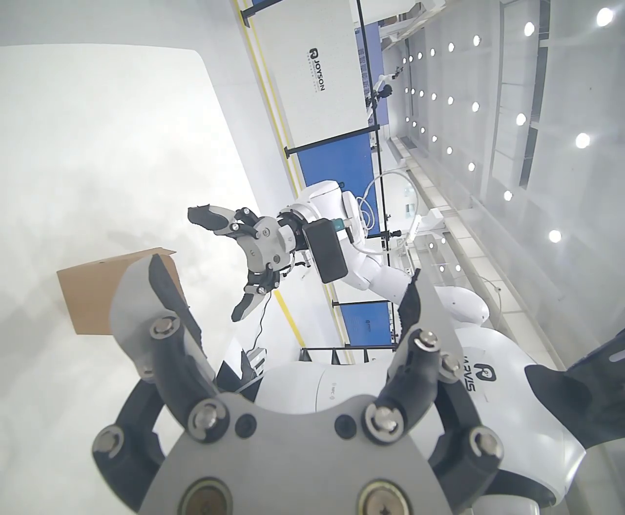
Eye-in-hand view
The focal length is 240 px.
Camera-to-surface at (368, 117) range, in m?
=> 2.71
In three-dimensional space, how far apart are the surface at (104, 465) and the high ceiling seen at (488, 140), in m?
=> 6.63
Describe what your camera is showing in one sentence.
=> My wrist camera looks past my gripper's fingers at a white robot with another gripper arm beside a white table, in a large hall with many ceiling lights.
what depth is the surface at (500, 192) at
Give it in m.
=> 4.69
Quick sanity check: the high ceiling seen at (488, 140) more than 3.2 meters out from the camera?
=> Yes
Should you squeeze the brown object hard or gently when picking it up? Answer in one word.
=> Gently
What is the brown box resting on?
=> A white tabletop
